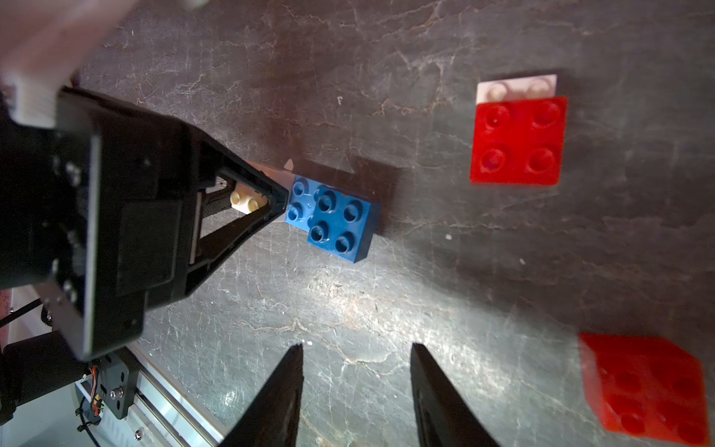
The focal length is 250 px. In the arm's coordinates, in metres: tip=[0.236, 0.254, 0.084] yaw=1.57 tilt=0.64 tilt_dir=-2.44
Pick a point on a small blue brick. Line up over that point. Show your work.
Small blue brick: at (343, 221)
Spot straight below the gripper: (404, 304)
Offset right in the image ≈ -0.021 m
Offset up in the image ≈ 0.050 m
Image right, in the arm's axes = (cos(yaw), sin(yaw)) = (cos(1.57), sin(1.57)) = (0.001, 1.000)
Image up, in the arm's axes = (-sin(yaw), cos(yaw)) = (-1.000, 0.001)
Move = offset right × image right + offset up × image up = -0.021 × (0.001, 1.000) + 0.050 × (-1.000, 0.001) = (-0.050, -0.021) m
Target = tip + move = (0.236, 0.254) + (-0.050, -0.021) = (0.186, 0.233) m
Length of the move = √((-0.050)² + (-0.021)²) = 0.054 m
Lined up before moving (within 0.02 m)? 0.054 ≥ 0.02, so no
